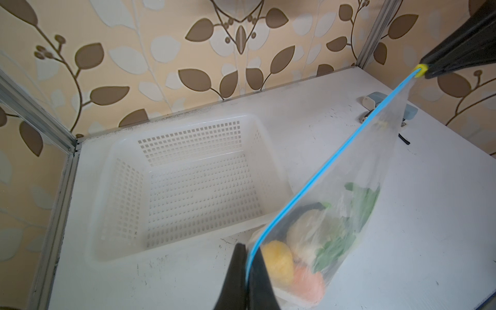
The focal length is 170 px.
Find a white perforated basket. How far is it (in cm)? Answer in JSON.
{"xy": [193, 183], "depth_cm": 44.2}
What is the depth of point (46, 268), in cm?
36.1
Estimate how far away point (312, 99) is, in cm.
65.1
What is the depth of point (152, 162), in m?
0.449
